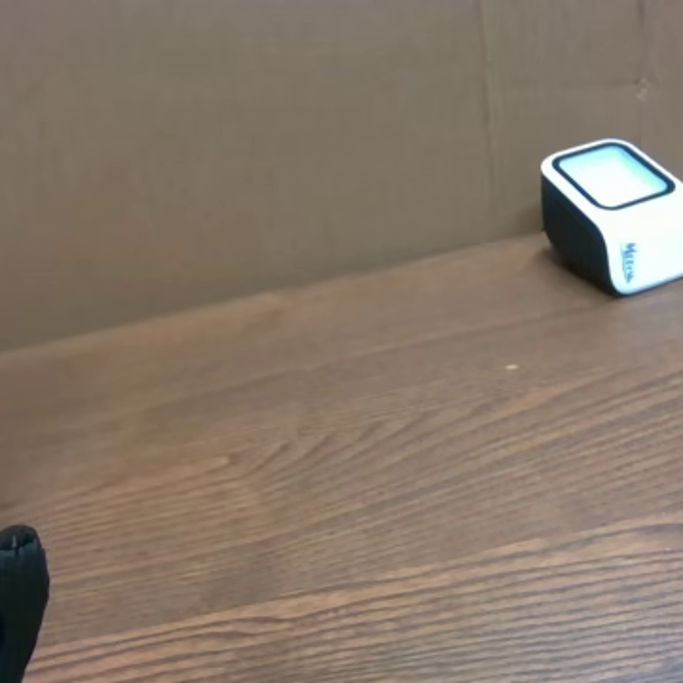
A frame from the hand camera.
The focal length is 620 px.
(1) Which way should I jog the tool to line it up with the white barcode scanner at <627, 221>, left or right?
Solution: The white barcode scanner at <627, 221>? right.
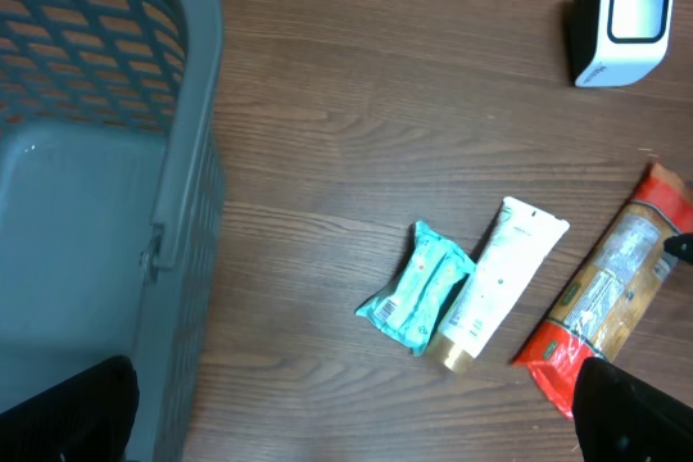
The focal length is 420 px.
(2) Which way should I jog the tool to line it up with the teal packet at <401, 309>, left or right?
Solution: The teal packet at <401, 309>? right.
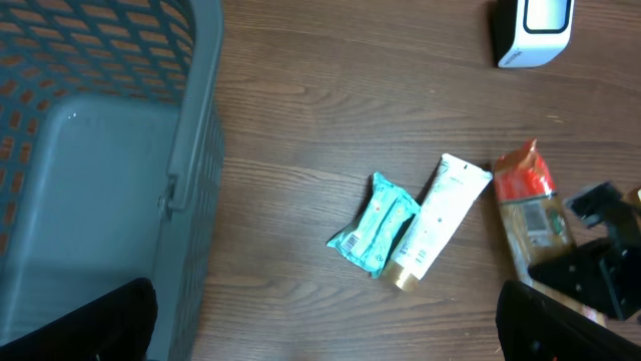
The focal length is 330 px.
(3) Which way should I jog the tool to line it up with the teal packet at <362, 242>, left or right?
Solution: The teal packet at <362, 242>? right.
